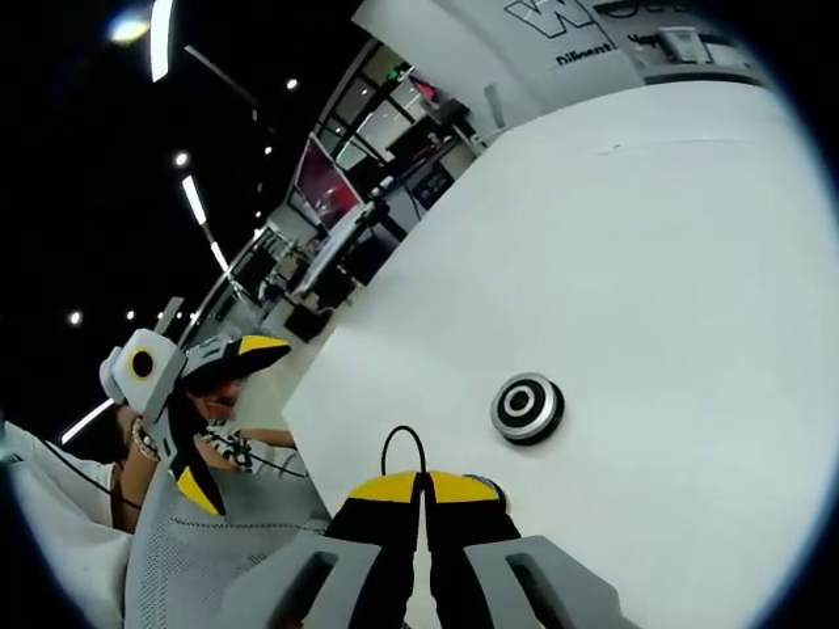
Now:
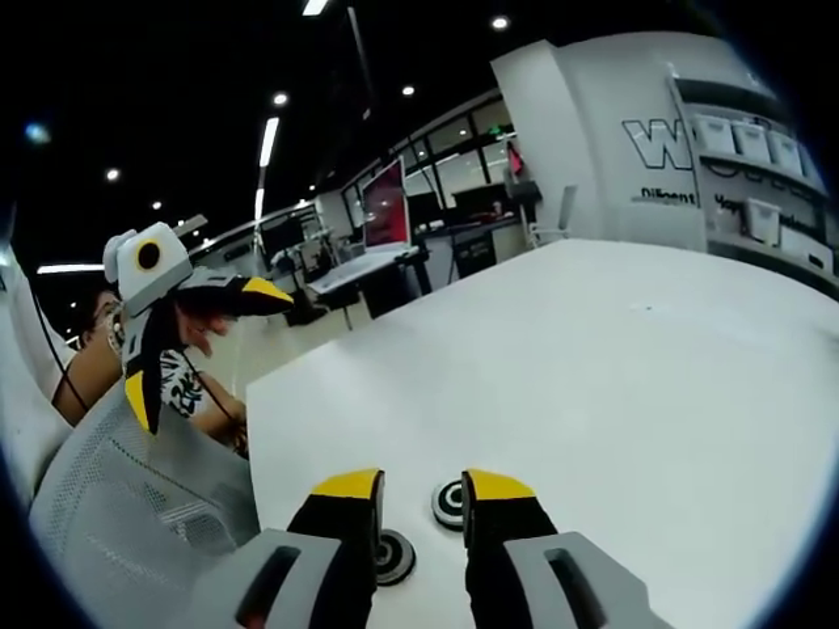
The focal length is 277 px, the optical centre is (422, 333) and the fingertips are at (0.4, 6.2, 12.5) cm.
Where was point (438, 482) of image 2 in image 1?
[490, 401]
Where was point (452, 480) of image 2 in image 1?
[501, 389]
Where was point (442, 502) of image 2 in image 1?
[500, 419]
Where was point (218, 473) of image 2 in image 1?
[287, 501]
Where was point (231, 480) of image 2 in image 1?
[300, 501]
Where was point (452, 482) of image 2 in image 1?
[505, 392]
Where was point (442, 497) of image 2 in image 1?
[498, 413]
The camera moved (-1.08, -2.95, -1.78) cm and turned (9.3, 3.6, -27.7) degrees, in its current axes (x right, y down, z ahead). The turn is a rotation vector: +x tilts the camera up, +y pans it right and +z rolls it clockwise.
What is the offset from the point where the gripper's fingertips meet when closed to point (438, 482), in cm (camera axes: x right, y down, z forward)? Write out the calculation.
Match in image 1: (490, 401)
Lens distortion: small
Corrected for the turn = (490, 401) rotated by (-9.3, -3.6, 27.7) degrees = (424, 470)
Parallax in x = 424 − 438 = -14 px
Pixels from centre = 424 − 422 = 2 px
Depth = (focal length × move right − pixels from centre × move ahead) / parallax = (277 × (-1.08) − 2 × (-1.78)) / (-14) = (-299.16 − (-3.56)) / (-14) = -295.6 / (-14) = 21.1 cm
Right of the camera ≈ 1.3 cm
Down from the camera ≈ 12.7 cm
From the fingertips = (right, down, depth) − fingertips = (1.3, 12.7, 21.1) − (0.4, 6.2, 12.5) = (0.9, 6.5, 8.6) cm
Between the fingers? no
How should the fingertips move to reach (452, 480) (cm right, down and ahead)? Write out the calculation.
Match in image 1: (501, 389)
Lens distortion: too large to triangulate
Depth by eye ≈ 18.4 cm
Right of the camera ≈ 2.2 cm
Down from the camera ≈ 10.8 cm
From the fingertips = (right, down, depth) − fingertips = (2.2, 10.8, 18.4) − (0.4, 6.2, 12.5) = (1.8, 4.6, 5.9) cm
Between the fingers? no
